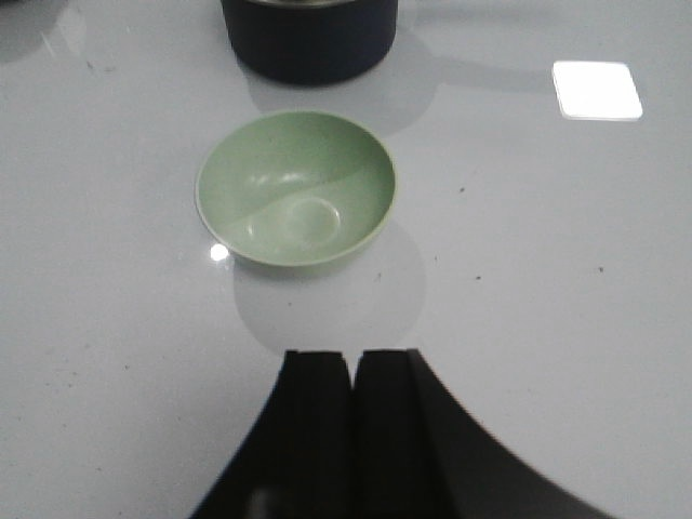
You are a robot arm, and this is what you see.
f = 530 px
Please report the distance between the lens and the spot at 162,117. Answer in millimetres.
approx. 472 millimetres
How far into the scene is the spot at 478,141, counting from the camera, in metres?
approx. 0.445 metres
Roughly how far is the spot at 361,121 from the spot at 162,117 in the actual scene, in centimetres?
approx. 17.7 centimetres
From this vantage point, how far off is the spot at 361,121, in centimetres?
approx. 46.2 centimetres
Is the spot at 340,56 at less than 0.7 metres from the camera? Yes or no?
yes
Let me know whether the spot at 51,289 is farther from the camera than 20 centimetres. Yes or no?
yes
